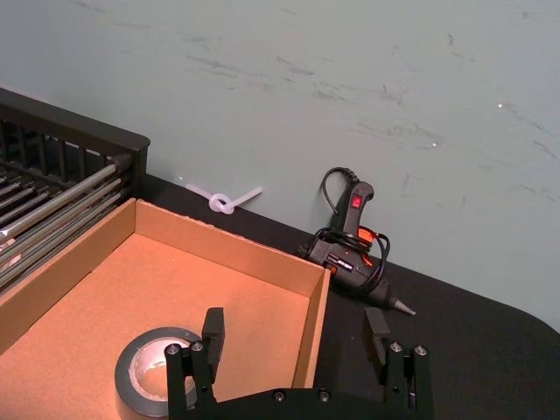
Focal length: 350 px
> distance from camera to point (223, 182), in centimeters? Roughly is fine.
43 centimeters
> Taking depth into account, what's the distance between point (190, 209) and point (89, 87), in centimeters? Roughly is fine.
19 centimeters
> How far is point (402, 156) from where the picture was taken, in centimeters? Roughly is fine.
35 centimeters
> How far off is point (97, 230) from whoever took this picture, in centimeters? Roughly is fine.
28 centimeters
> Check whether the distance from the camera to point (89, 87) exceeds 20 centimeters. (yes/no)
yes
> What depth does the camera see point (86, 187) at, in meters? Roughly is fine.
0.27 meters
